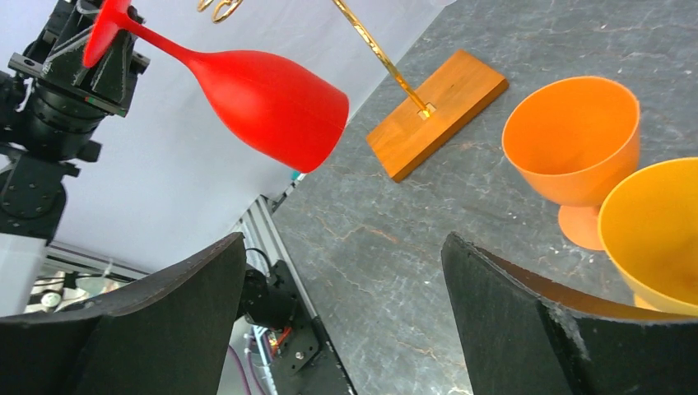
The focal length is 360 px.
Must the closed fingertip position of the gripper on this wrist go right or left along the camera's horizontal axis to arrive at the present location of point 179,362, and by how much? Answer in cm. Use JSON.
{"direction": "left", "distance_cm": 4.1}

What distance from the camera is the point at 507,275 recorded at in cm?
9.5

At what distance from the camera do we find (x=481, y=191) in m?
0.46

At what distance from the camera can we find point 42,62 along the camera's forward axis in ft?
0.95

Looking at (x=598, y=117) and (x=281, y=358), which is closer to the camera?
(x=598, y=117)

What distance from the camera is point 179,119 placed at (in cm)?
65.3

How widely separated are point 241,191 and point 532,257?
0.60 m

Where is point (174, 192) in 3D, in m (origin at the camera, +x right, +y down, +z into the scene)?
(-0.351, -0.013, 0.722)

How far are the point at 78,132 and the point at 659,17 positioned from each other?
0.64 meters

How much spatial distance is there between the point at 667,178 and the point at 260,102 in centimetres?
25.9

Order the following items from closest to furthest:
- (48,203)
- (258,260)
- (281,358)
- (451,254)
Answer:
1. (451,254)
2. (48,203)
3. (281,358)
4. (258,260)

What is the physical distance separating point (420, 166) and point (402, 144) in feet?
0.15

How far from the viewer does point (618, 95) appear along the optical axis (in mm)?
242

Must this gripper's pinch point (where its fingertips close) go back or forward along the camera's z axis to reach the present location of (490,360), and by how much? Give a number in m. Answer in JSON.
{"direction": "back", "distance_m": 0.050}

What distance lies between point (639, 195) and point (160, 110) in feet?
2.22

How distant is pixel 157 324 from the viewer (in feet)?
0.26

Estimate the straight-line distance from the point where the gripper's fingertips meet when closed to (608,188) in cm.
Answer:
20.9

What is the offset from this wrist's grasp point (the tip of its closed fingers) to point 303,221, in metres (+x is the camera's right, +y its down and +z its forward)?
(-0.081, 0.026, 0.517)

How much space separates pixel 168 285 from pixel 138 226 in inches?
29.43

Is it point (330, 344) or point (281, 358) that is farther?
point (281, 358)

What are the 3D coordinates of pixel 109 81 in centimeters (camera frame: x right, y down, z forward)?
(-18.8, -9.3, 28.0)

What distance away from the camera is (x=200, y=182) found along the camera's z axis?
0.73m

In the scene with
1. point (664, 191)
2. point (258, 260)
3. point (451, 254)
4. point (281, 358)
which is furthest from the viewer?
point (258, 260)

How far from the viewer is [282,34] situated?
0.65 meters

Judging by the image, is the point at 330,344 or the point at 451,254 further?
the point at 330,344

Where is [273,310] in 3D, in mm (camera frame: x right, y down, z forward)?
(-108, 164, 521)

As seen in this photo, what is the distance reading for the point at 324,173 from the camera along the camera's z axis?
691 mm
